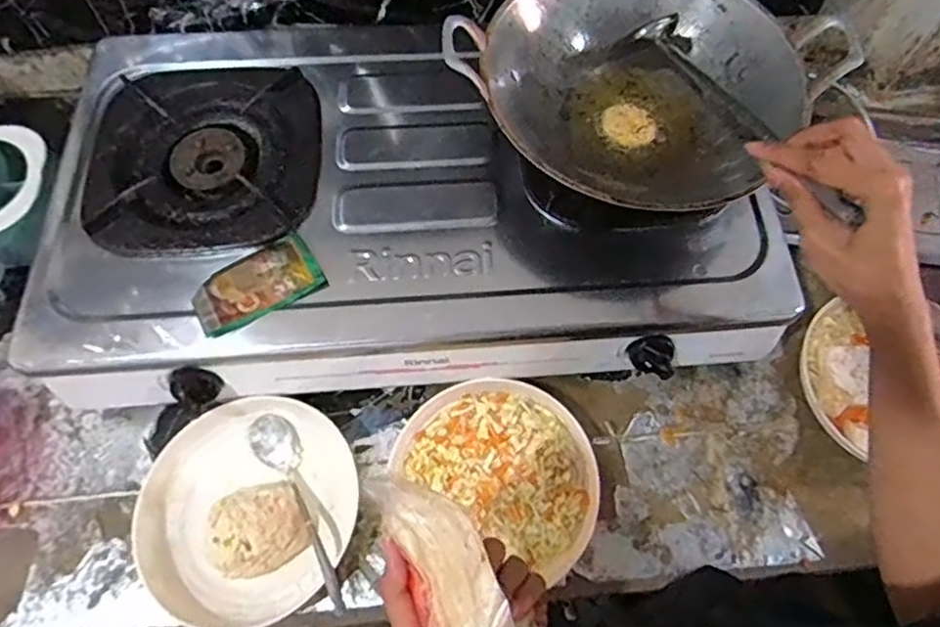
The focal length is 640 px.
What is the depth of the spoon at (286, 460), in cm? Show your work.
Edges: (250, 424), (345, 606)
Physical size across the line of sight ≈ 19.0 cm
Apparent size = √((345 − 250)² + (606 − 424)²) = 205 px
Depth = focal length × physical size / apparent size = 640 × 19.0 / 205 = 59.3 cm
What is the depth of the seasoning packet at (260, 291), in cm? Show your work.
Edges: (197, 316), (314, 257)
Physical size across the line of sight ≈ 11.8 cm
Apparent size = √((314 − 197)² + (316 − 257)²) = 131 px
Depth = focal length × physical size / apparent size = 640 × 11.8 / 131 = 57.6 cm
